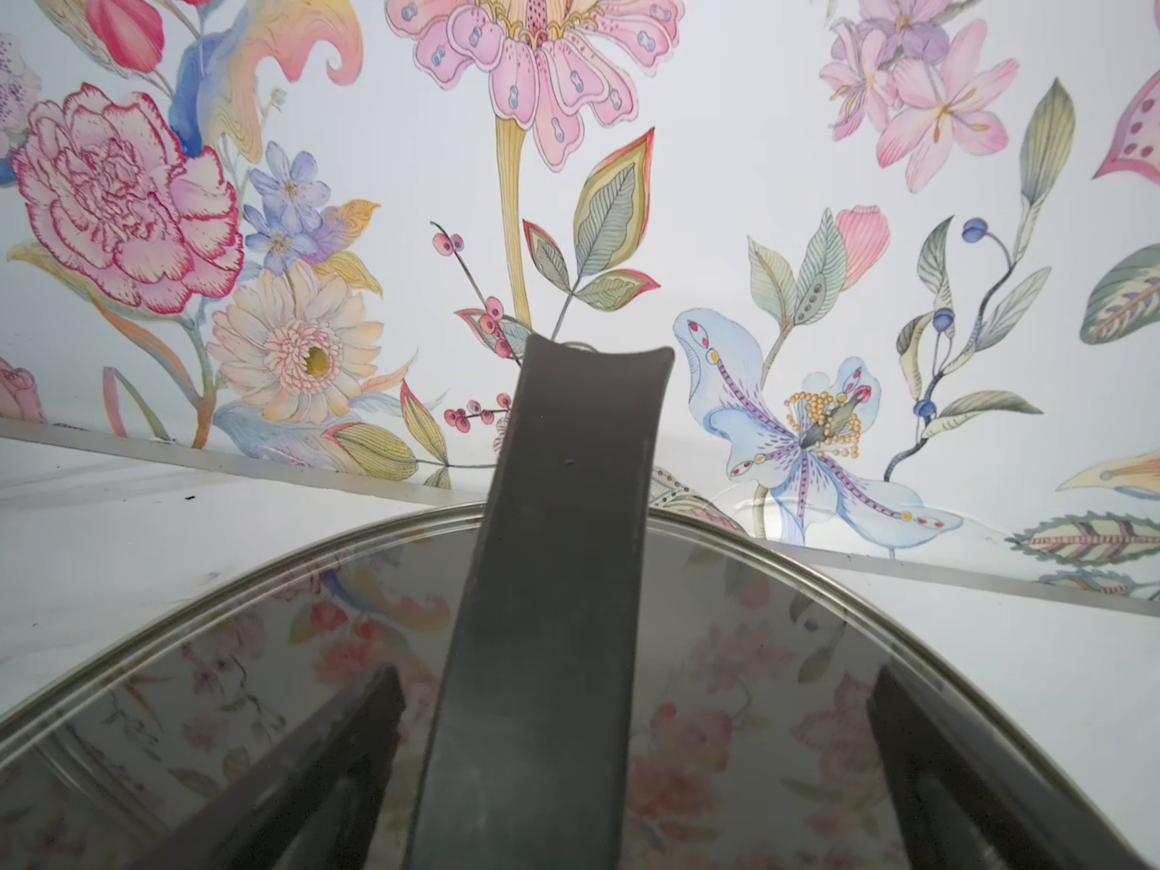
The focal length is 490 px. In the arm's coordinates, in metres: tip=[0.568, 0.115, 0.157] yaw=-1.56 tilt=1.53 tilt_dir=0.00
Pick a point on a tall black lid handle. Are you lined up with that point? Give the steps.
Tall black lid handle: pixel (557, 565)
Going straight down, the gripper lands at: (637, 694)
Gap right in the picture ≈ -0.017 m
Gap up in the picture ≈ 0.005 m
Picture right, in the arm's axes = (cos(yaw), sin(yaw)) = (cos(-1.56), sin(-1.56)) = (0.011, -1.000)
Picture up, in the arm's axes = (-sin(yaw), cos(yaw)) = (1.000, 0.011)
Move = gap right × picture right + gap up × picture up = -0.017 × (0.011, -1.000) + 0.005 × (1.000, 0.011) = (0.005, 0.017) m
Goal = tip + move = (0.568, 0.115) + (0.005, 0.017) = (0.573, 0.132) m
Length of the move = √(0.005² + 0.017²) = 0.018 m
Lined up (within 0.02 m)? 0.018 < 0.02, so yes
